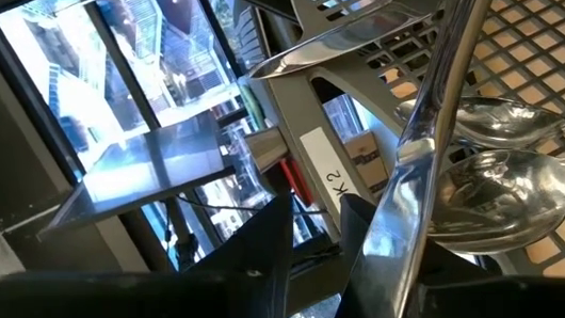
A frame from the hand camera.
depth of the spot at pixel x=91, y=97
(Unit: meters) Number only.
=> 2.84
What depth would a depth sensor at the camera report for the spot at pixel x=131, y=240 (meters)? Number only.
=> 3.30
If you stretched a string from the spot at pixel x=285, y=92 straight to the spot at pixel x=131, y=240, how long would it be (meters)? Number only.
=> 3.53
Give an estimate of the distance between the spot at pixel x=91, y=97 and the spot at pixel x=23, y=92. (Unit: meters) Number only.
=> 0.47
The spot at pixel x=17, y=57 and the spot at pixel x=285, y=92: which one is nearer to the camera?
=> spot at pixel x=285, y=92
